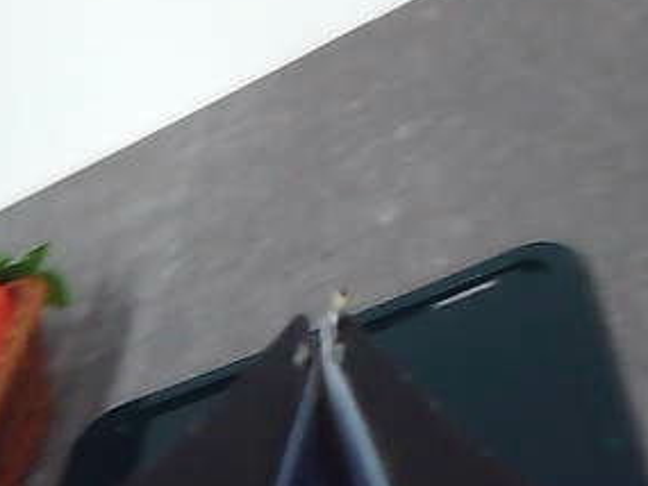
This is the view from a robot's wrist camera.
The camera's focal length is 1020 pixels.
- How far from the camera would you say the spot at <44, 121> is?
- Approximately 80.8 centimetres.
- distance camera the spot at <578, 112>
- Maybe 54.0 centimetres.
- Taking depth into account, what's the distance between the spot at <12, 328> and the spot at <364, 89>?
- Just about 28.6 centimetres.
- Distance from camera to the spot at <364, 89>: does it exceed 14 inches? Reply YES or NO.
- YES
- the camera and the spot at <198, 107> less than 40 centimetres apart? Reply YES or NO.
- NO
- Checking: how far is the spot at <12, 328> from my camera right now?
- Depth: 53.3 centimetres.
